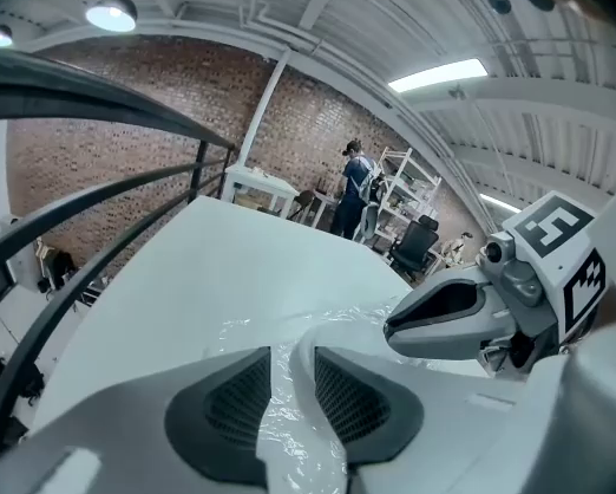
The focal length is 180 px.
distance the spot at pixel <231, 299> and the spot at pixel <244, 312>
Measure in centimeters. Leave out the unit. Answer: 2.3
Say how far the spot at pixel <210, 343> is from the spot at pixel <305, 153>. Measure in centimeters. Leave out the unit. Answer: 285.3
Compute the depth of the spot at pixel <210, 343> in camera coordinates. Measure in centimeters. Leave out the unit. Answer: 12.8
